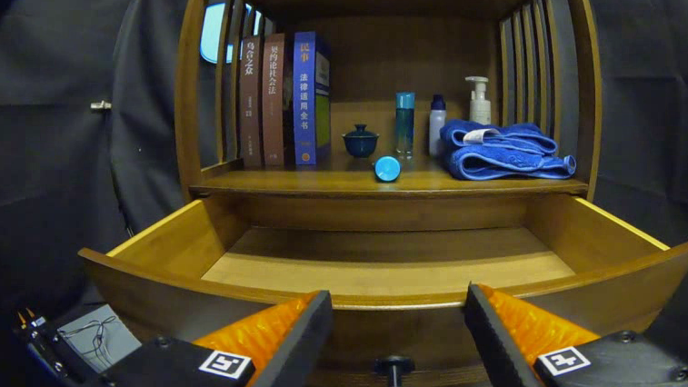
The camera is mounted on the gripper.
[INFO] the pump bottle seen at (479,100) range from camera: 52.9 centimeters
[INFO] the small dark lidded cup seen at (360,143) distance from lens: 57.2 centimeters
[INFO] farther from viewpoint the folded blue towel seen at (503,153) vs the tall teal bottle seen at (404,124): the tall teal bottle
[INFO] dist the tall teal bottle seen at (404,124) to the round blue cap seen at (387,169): 22.7 centimeters
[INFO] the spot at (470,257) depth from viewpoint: 39.4 centimeters
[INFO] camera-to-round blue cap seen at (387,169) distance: 38.6 centimeters
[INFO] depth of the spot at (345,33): 61.8 centimeters
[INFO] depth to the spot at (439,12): 54.2 centimeters
